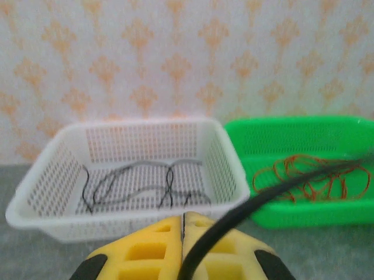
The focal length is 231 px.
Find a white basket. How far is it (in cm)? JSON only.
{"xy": [228, 169], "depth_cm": 40.9}
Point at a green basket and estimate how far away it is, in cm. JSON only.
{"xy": [292, 216], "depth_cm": 36.0}
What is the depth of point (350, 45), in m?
0.472
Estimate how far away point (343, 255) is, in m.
0.368
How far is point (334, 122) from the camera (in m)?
0.545
